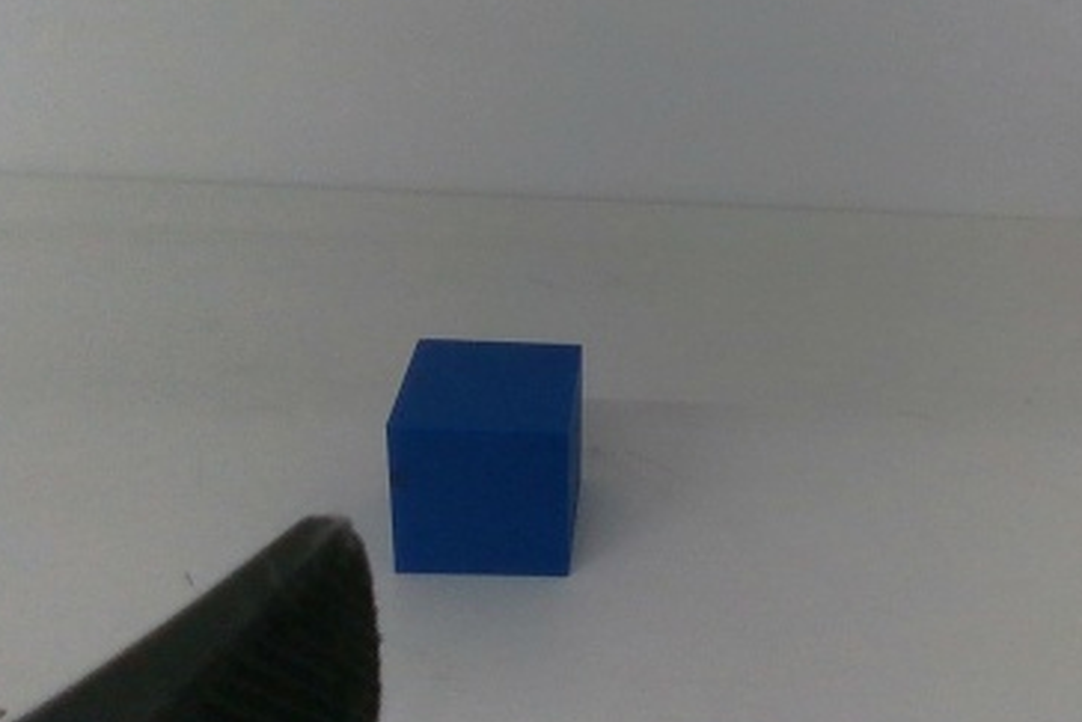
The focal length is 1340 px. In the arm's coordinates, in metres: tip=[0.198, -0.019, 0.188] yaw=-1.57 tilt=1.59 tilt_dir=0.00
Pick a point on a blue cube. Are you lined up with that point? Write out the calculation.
Blue cube: pixel (488, 459)
Going straight down, the gripper lands: below the image
Error right in the image ≈ -0.068 m
Error up in the image ≈ 0.232 m
Image right, in the arm's axes = (cos(yaw), sin(yaw)) = (cos(-1.57), sin(-1.57)) = (0.001, -1.000)
Image up, in the arm's axes = (-sin(yaw), cos(yaw)) = (1.000, 0.001)
Move = error right × image right + error up × image up = -0.068 × (0.001, -1.000) + 0.232 × (1.000, 0.001) = (0.232, 0.068) m
Goal = tip + move = (0.198, -0.019) + (0.232, 0.068) = (0.430, 0.049) m
Distance to move = √(0.232² + 0.068²) = 0.242 m
Lined up (within 0.02 m)? 0.242 ≥ 0.02, so no
